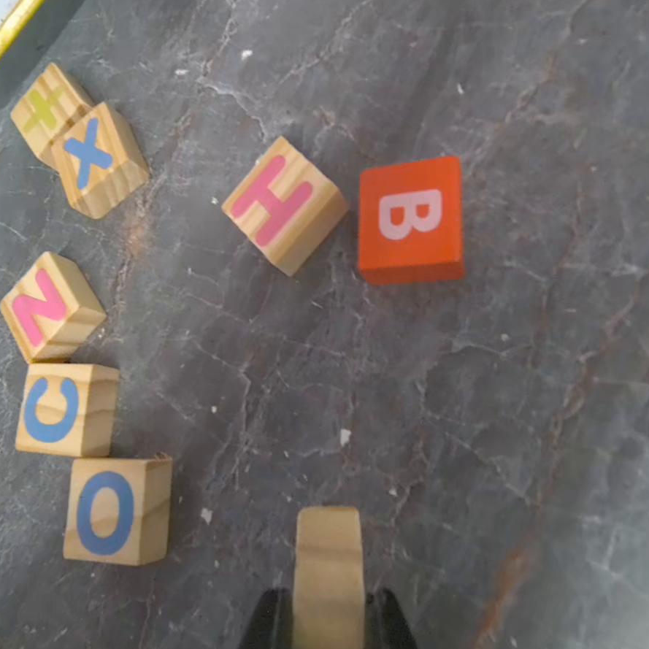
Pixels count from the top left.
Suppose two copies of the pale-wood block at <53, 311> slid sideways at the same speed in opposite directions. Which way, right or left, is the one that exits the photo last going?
right

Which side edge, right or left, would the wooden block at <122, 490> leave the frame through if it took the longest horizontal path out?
right

